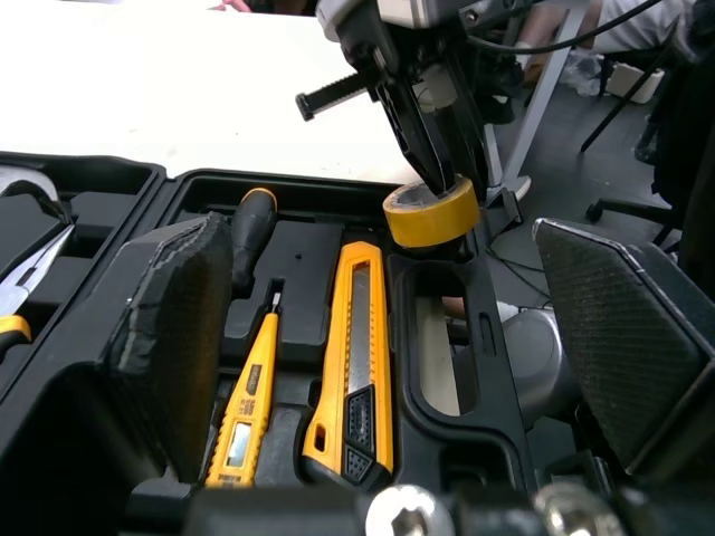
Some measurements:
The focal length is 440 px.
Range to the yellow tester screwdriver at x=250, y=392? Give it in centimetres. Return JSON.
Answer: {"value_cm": 18.8}
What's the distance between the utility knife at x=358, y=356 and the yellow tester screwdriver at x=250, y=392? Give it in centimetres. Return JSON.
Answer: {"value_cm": 5.1}
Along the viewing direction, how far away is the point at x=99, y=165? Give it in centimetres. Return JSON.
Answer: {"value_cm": 27.3}
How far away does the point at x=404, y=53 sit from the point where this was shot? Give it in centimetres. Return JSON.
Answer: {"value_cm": 20.4}
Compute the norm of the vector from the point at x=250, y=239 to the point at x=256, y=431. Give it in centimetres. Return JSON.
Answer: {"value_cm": 11.0}
